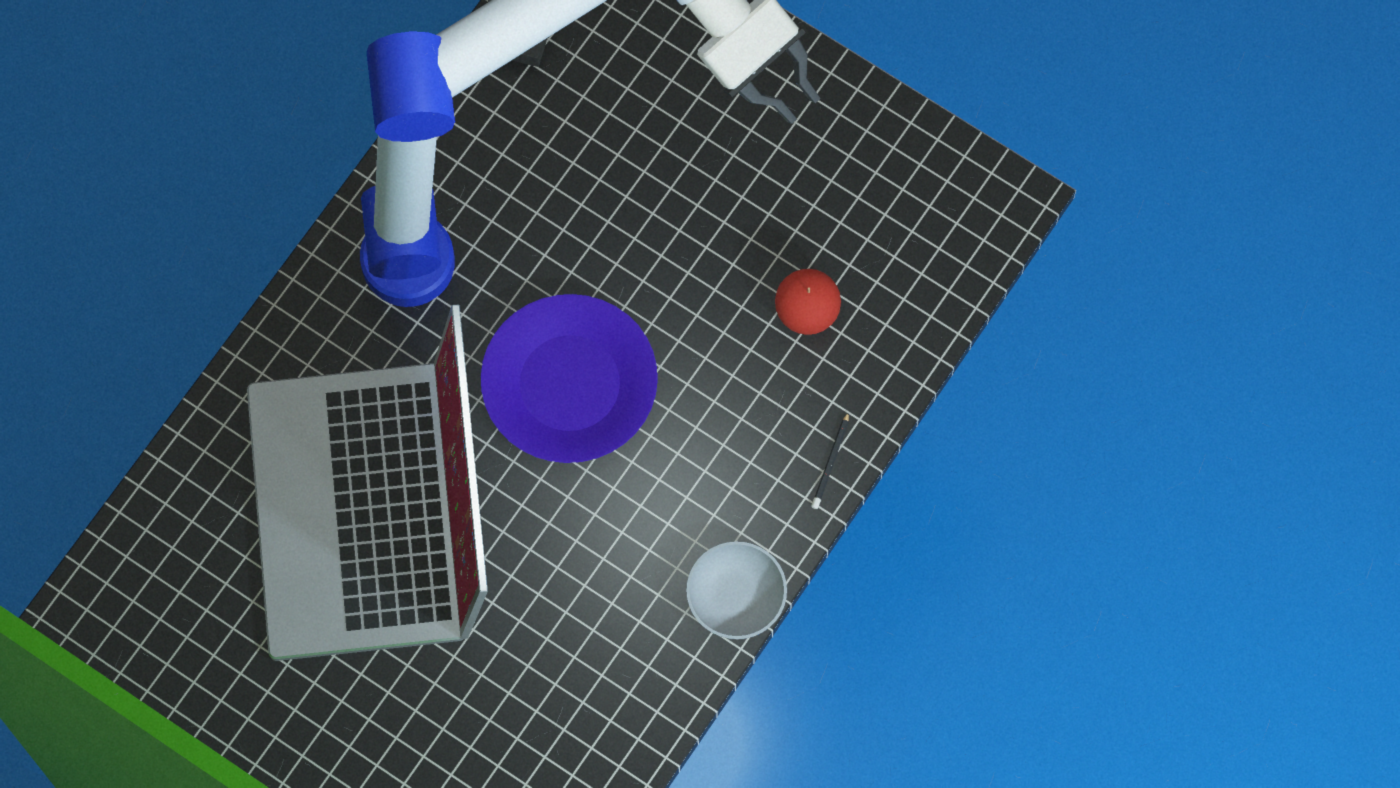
Query: What's the depth of the plate at [569, 378] in this frame (feet)? Digits only.
Result: 13.8
Query: depth from camera for the pencil at [830, 462]
I need it in feet. Digits only.
Result: 13.7
Query: i need the depth for the laptop at [368, 507]
I need it in feet. Digits only.
Result: 13.6
Query: Seen from the camera, which is farther off, the surface at [1234, 500] or the bowl at [736, 590]?
Result: surface at [1234, 500]
Query: What's the distance to the surface at [861, 187] from the camera position (feet)? Digits only.
Result: 14.0
Query: What distance is the surface at [172, 738] from the camera at (feet)? Digits only.
Result: 11.5
